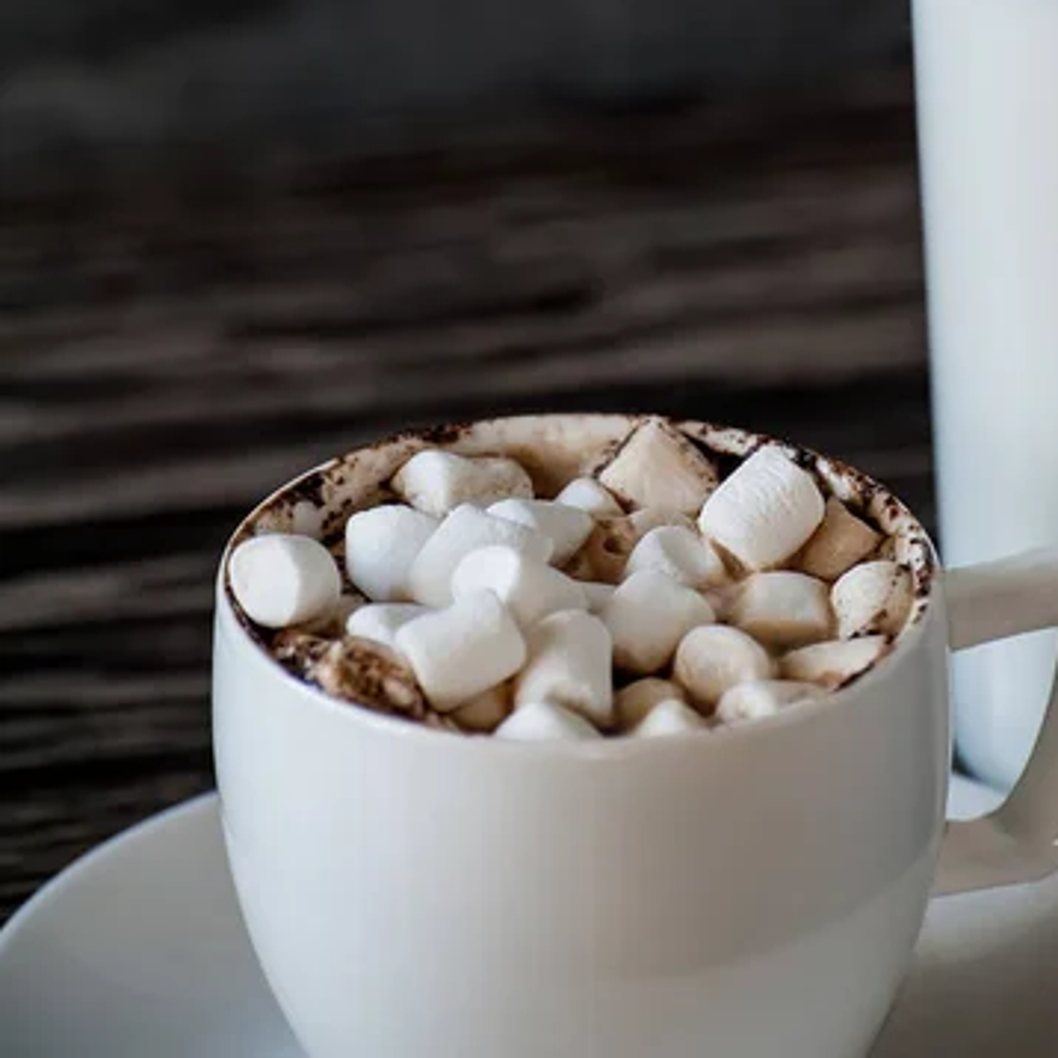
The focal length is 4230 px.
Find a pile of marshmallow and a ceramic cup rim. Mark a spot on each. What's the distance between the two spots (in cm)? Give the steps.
Pile of marshmallow: at (583, 595), depth ≈ 49.6 cm
Ceramic cup rim: at (601, 743), depth ≈ 47.2 cm
Offset across the image ≈ 1.4 cm
Depth offset = 49.6 - 47.2 = 2.4 cm
Straight-line distance = √(offset across the image² + depth offset²) = √(1.4² + 2.4²) = 2.8 cm
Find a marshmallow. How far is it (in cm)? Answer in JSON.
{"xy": [465, 542], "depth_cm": 49.9}
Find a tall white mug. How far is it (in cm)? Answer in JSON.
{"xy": [642, 826], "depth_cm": 47.4}
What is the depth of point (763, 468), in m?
0.513
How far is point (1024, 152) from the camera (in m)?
0.563
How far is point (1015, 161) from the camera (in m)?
0.565
